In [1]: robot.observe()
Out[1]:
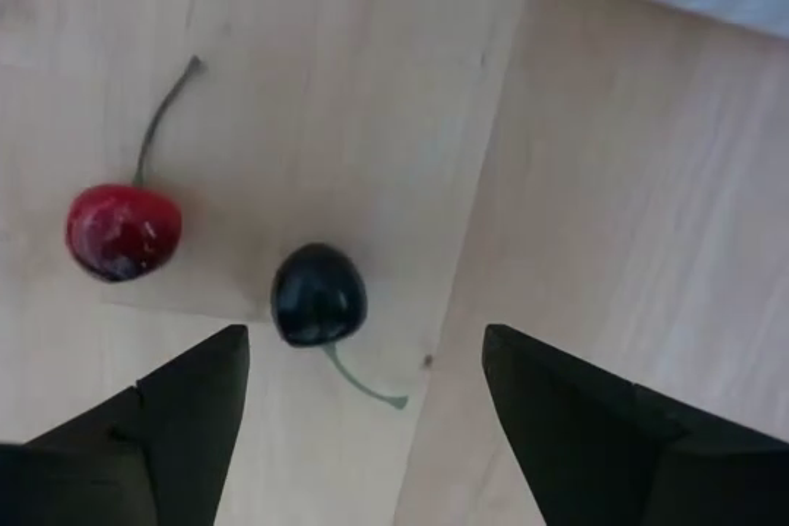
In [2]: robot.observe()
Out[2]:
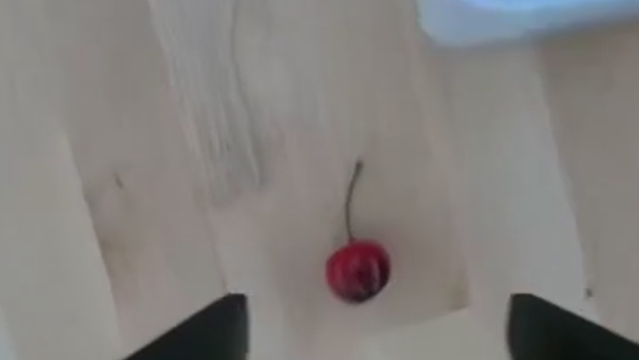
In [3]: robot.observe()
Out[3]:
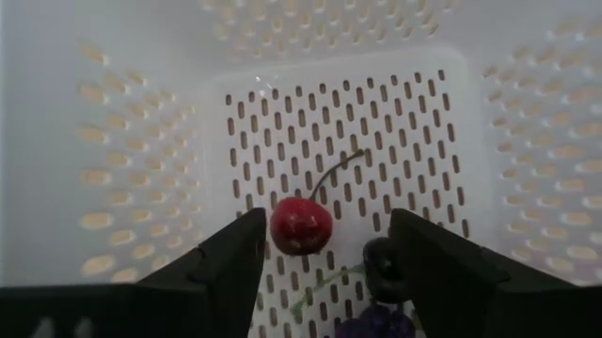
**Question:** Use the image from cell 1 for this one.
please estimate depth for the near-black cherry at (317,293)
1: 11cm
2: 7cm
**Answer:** 1

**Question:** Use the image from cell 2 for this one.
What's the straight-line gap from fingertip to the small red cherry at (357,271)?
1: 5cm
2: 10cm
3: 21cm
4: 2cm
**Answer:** 2

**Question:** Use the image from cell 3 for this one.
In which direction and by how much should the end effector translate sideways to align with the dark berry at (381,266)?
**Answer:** Right: 2cm.

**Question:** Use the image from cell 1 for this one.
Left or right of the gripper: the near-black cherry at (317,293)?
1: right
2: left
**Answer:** 2

